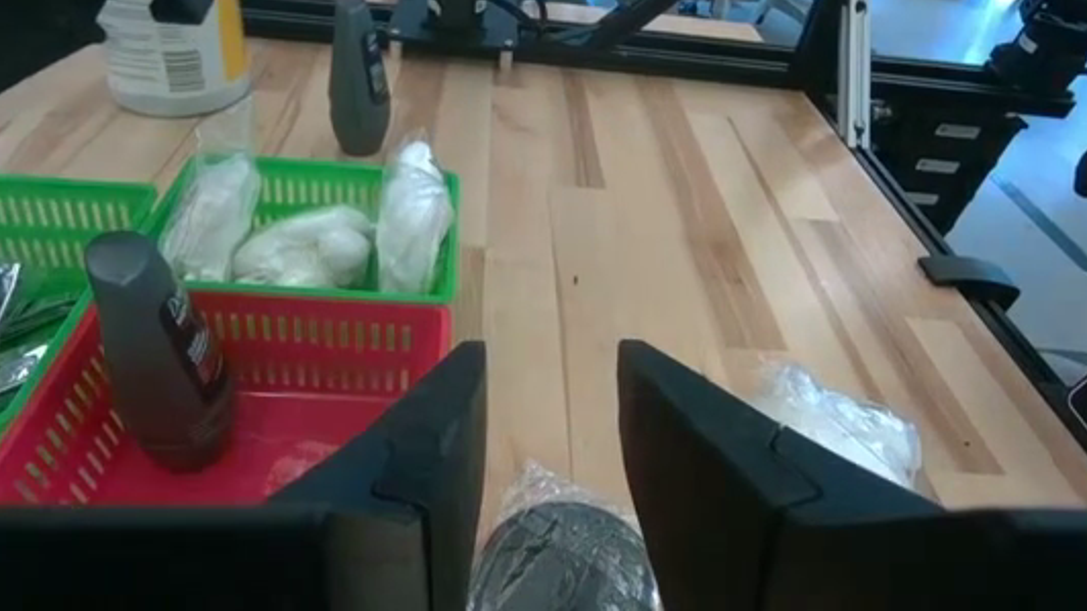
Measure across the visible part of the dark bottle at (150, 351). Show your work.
Actual size ≈ 3.8 cm
Edge pixels: (107, 360), (215, 338)
Size in pixels = √((215 − 107)² + (360 − 338)²) = 110 px
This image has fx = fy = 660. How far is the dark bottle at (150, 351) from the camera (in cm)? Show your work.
Distance = focal length × actual size / size in pixels = 660 × 3.8 / 110 = 22.8 cm
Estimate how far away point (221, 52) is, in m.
0.502
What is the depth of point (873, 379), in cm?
36.8
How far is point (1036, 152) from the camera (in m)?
2.571
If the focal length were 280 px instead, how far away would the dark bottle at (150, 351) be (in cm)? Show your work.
Distance = focal length × actual size / size in pixels = 280 × 3.8 / 110 = 9.7 cm
